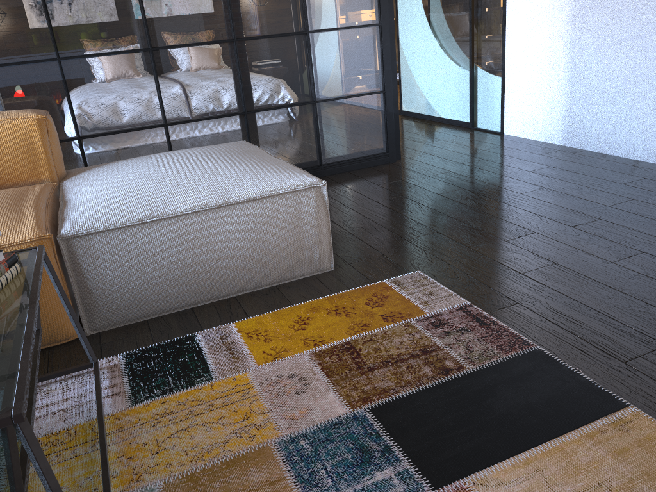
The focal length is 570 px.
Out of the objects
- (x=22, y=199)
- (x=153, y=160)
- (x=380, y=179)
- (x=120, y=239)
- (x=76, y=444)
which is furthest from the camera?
(x=380, y=179)

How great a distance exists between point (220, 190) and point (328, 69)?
1.59 meters

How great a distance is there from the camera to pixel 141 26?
279cm

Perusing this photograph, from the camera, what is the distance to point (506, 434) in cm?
120

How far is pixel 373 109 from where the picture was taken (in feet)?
11.2

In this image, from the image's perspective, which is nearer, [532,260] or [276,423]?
[276,423]

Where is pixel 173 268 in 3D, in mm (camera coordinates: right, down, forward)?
(-497, 61, 1832)

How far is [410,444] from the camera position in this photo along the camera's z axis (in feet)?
3.95

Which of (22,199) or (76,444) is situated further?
(22,199)

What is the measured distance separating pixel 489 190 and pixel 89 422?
2.14 meters

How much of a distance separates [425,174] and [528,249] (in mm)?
1212

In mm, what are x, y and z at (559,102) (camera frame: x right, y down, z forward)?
(1429, -906, 3506)

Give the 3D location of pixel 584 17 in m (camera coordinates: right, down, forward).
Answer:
(1.44, -1.30, 3.19)

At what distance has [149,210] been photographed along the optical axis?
1.81 m

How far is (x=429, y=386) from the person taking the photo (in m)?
1.38

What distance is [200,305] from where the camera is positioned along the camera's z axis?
194 centimetres

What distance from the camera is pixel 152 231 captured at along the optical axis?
5.86ft

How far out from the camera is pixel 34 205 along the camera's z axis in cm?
189

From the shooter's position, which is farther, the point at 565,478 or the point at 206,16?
the point at 206,16

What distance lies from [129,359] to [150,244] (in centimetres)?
37

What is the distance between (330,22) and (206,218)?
1.79 meters

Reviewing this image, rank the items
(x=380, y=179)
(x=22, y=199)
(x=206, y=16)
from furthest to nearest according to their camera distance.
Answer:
(x=380, y=179) > (x=206, y=16) > (x=22, y=199)

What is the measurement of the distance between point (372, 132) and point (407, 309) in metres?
1.93
